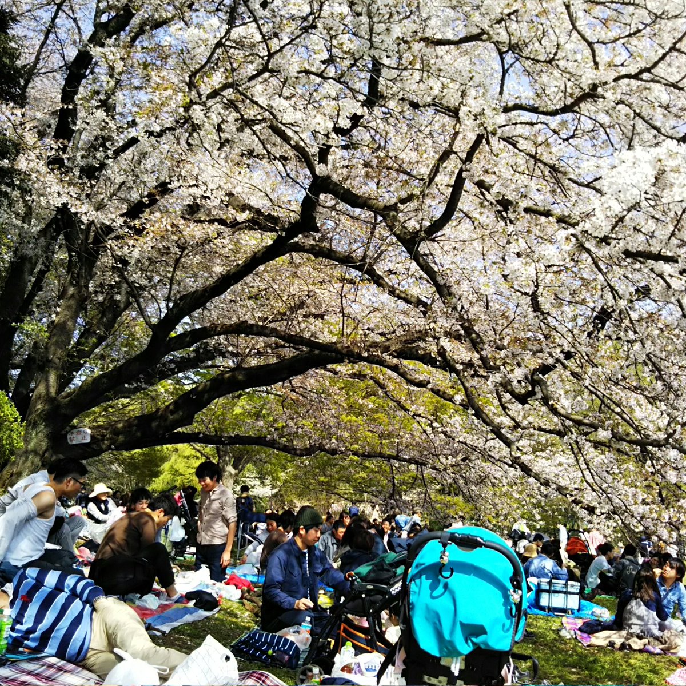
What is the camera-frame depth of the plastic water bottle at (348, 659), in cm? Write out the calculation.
Edge pixels: (348, 641), (346, 673)
Real size across the line of sight: about 21.8 cm
Apparent size = sqrt((348 - 346)^2 + (673 - 641)^2) = 32 px
Focal length: about 710 px
Distance = focal length * real size / apparent size = 710 * 21.8 / 32 = 483.7 cm
